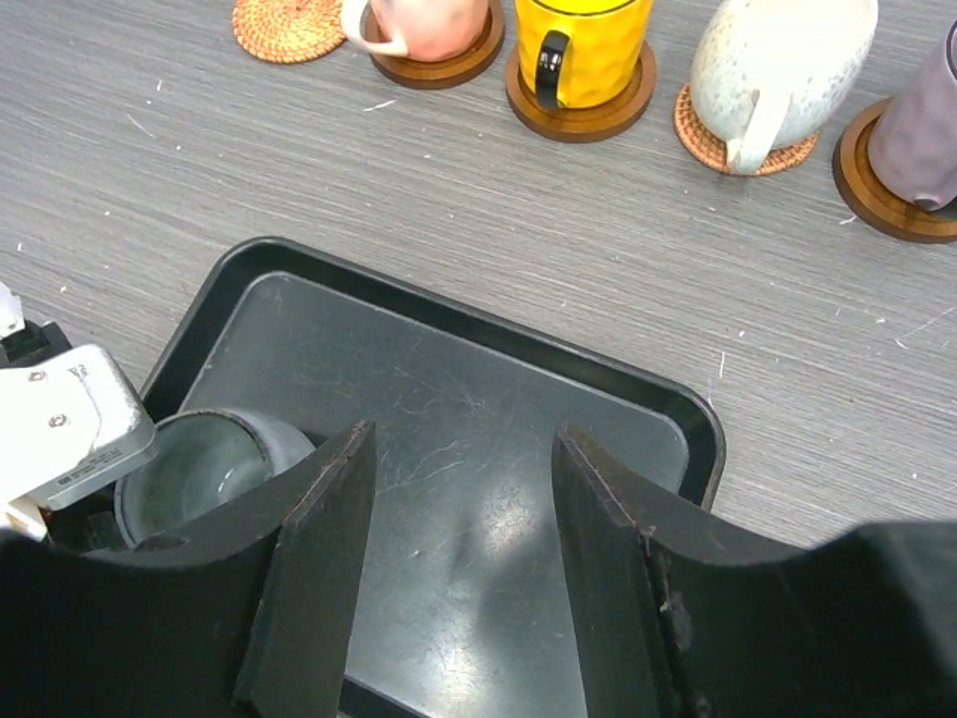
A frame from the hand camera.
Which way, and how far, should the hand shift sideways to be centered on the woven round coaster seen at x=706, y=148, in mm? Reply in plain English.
Should be 166mm to the right.
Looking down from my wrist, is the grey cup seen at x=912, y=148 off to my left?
No
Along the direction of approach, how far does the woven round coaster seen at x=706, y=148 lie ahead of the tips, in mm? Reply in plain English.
That'd be 294mm.
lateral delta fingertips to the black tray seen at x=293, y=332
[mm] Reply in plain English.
Close to 117mm to the left.
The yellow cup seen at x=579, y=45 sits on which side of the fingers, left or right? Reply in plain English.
Right, no doubt.
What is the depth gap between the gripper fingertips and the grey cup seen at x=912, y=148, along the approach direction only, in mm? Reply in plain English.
Approximately 239mm.
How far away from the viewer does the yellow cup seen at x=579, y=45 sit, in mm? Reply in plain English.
Maybe 358mm.
